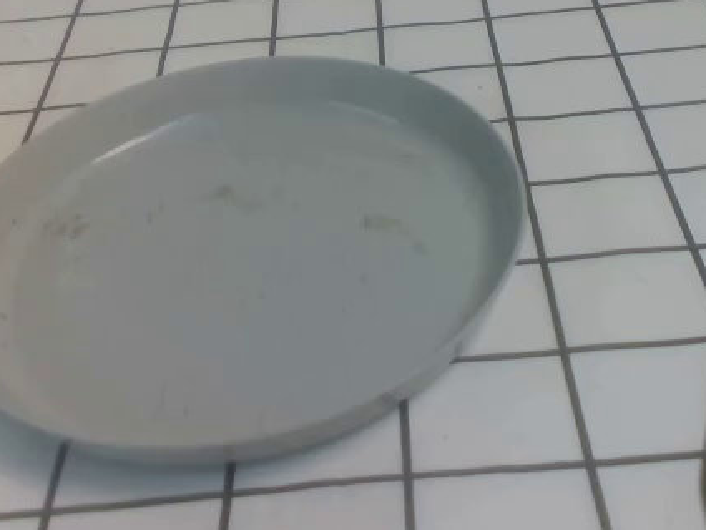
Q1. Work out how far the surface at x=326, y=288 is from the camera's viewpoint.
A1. around 0.321 metres

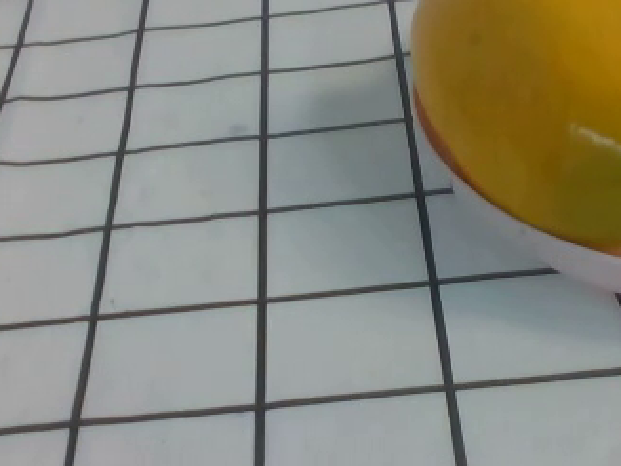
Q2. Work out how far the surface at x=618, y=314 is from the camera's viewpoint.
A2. around 0.299 metres

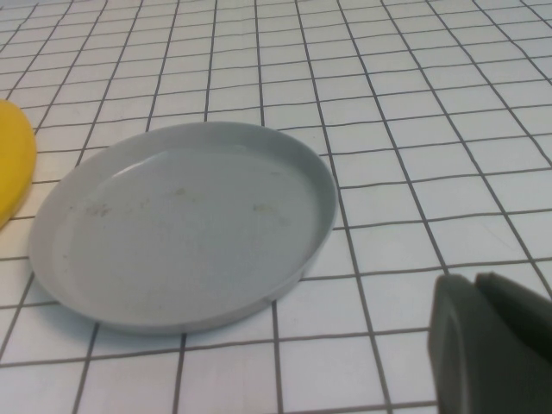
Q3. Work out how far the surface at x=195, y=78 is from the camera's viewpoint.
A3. around 0.496 metres

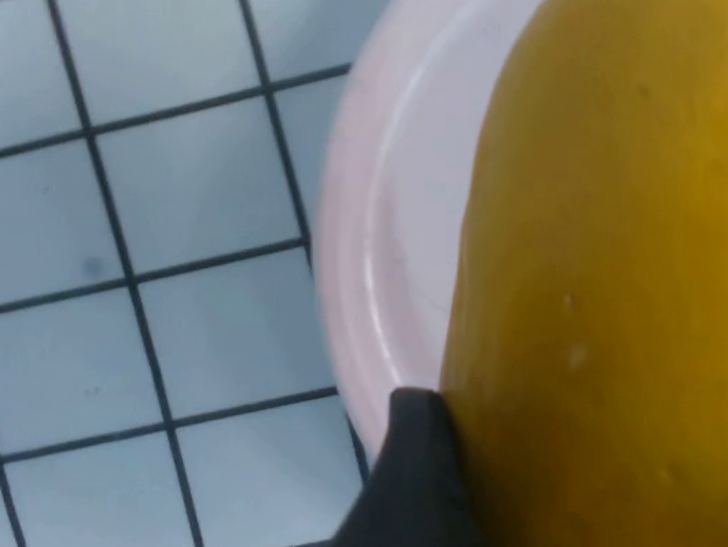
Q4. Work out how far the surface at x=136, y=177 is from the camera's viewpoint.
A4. around 0.222 metres

